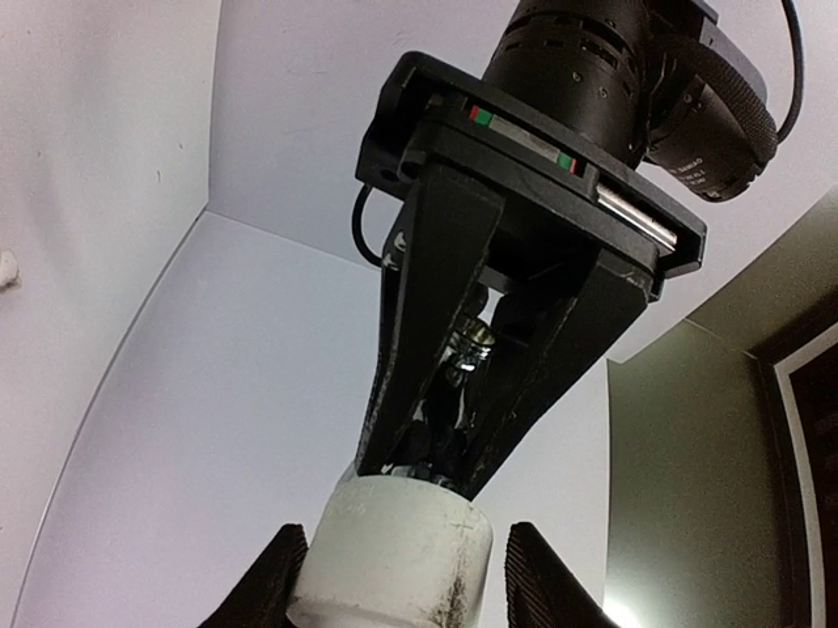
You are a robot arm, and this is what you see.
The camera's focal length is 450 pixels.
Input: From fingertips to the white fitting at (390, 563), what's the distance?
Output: I'd put it at 0.025 meters.
